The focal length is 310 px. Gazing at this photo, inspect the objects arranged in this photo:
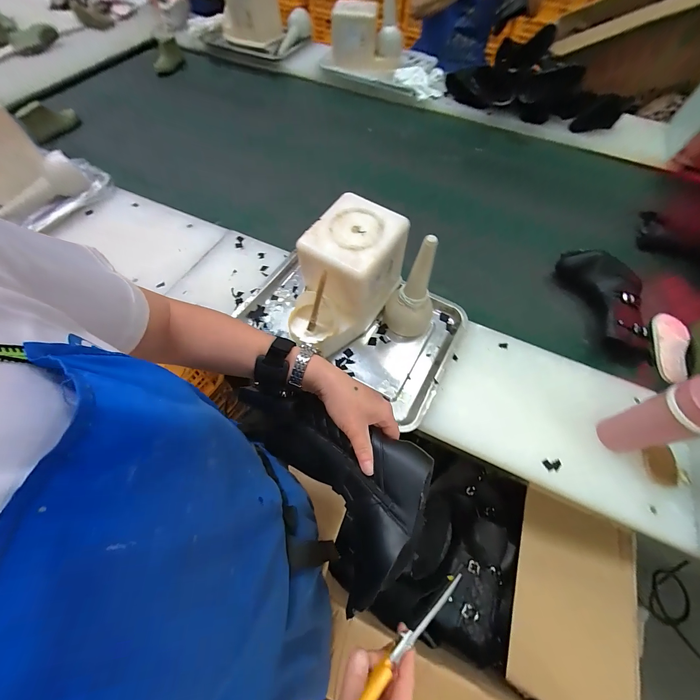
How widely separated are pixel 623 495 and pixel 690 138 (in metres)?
1.127

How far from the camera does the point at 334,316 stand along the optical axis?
550 millimetres

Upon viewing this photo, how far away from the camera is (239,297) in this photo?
62.8 centimetres

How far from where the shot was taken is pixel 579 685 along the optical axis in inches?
19.17

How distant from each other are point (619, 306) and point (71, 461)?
0.852 meters

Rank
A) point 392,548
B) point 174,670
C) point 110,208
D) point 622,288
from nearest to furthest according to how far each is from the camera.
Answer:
point 174,670 → point 392,548 → point 622,288 → point 110,208

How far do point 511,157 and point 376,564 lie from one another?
111.6 cm

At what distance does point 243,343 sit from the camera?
0.337 metres

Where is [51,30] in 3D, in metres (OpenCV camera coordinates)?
(-1.101, -1.182, 1.160)

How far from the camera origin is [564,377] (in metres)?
0.573

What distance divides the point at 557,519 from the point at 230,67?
1551 mm

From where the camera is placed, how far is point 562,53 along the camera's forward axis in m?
1.046

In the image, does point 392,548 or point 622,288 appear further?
point 622,288

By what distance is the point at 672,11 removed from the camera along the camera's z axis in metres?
0.991

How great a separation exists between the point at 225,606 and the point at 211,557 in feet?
0.114

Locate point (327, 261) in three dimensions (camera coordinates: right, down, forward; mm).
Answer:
(-33, -132, 467)

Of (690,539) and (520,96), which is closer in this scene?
(690,539)

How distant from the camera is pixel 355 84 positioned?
1.004 m

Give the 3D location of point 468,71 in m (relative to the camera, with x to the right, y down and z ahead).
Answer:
(0.347, -0.819, 0.922)

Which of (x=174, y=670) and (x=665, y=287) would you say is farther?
(x=665, y=287)

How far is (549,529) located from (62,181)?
49.46 inches

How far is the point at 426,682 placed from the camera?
456 millimetres

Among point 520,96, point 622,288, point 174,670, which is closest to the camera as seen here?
point 174,670
